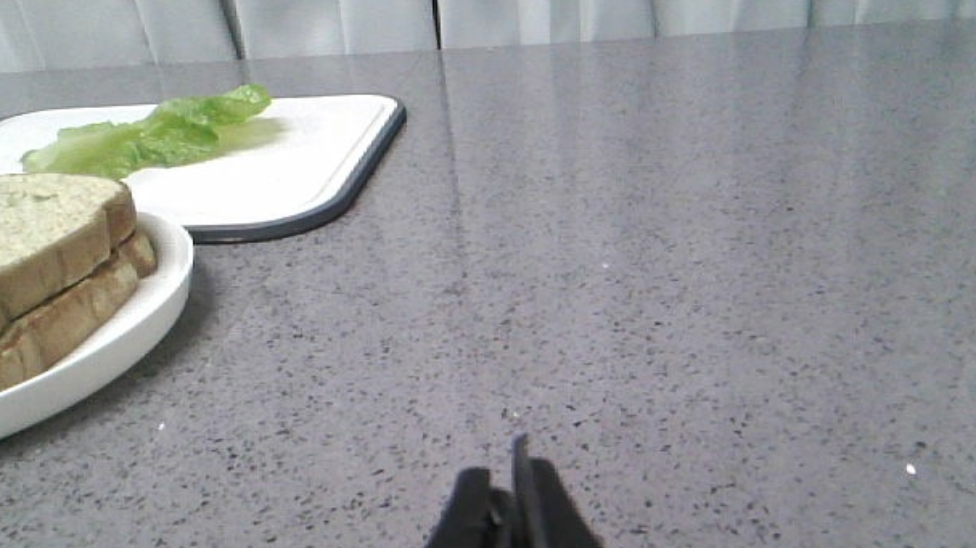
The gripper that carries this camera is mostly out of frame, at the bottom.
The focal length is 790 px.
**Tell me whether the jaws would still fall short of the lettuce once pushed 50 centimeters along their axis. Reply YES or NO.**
NO

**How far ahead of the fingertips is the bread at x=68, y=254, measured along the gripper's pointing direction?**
19 centimeters

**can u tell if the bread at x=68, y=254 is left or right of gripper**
Left

